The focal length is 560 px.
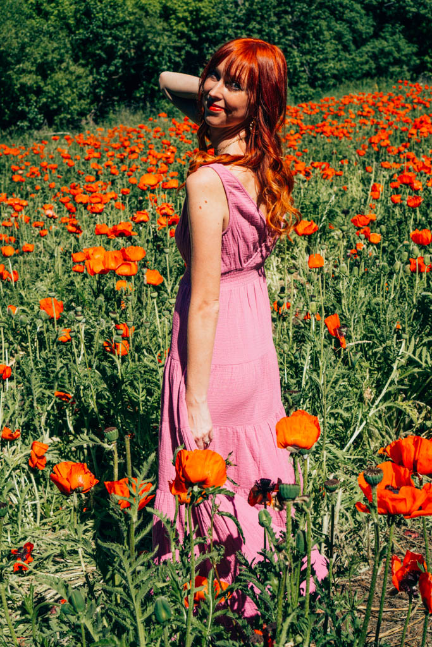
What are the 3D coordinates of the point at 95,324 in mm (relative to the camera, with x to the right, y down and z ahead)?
(-570, 5, 2680)

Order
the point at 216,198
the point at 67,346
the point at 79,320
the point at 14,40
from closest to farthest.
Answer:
the point at 216,198
the point at 79,320
the point at 67,346
the point at 14,40

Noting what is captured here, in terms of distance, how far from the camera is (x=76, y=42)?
18500mm

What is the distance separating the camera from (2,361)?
9.45ft

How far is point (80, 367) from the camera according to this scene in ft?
8.46

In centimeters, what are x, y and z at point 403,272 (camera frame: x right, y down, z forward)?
(105, -29, 318)

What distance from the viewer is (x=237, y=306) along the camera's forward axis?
1.56 meters

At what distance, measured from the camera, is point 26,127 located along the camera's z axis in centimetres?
1574

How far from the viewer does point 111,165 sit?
5.32 meters

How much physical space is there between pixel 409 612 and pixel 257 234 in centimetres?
94

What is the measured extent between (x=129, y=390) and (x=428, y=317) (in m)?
1.51

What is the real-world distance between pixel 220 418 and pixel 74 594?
676 mm

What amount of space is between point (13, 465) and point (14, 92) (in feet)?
51.5

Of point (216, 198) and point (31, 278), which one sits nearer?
point (216, 198)

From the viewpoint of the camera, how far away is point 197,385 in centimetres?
147

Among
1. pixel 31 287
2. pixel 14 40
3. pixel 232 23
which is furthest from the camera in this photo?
pixel 232 23

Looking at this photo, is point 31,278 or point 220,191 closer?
point 220,191

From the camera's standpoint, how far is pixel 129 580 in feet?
3.96

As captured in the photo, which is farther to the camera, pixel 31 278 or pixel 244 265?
pixel 31 278

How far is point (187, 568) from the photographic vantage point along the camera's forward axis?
125 centimetres

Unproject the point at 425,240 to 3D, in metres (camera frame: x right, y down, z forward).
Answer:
(0.97, -0.39, 2.62)

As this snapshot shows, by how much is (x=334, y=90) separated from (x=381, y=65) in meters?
4.68

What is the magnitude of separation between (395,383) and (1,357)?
78.5 inches
